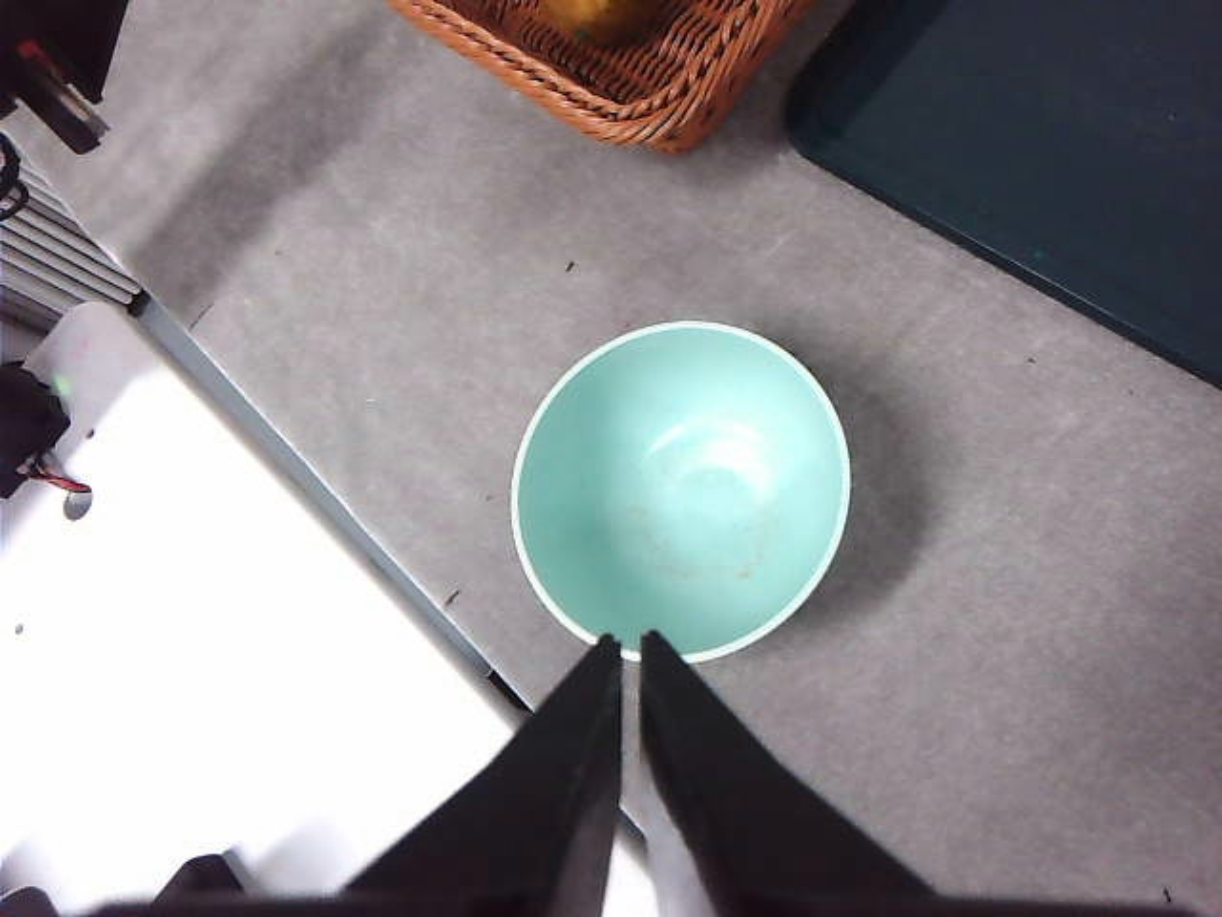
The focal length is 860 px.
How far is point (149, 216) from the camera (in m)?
0.497
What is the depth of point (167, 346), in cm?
47.2
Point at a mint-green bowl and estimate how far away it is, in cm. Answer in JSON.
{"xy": [680, 469], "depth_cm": 35.2}
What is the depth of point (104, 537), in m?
0.442
